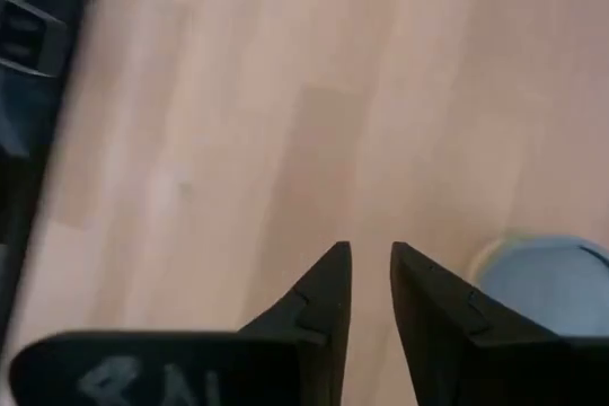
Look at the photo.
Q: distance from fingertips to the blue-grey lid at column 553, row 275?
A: Approximately 9.5 centimetres.
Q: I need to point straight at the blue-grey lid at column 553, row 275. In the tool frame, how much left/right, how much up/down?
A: Right 8.2 centimetres; down 2.8 centimetres.
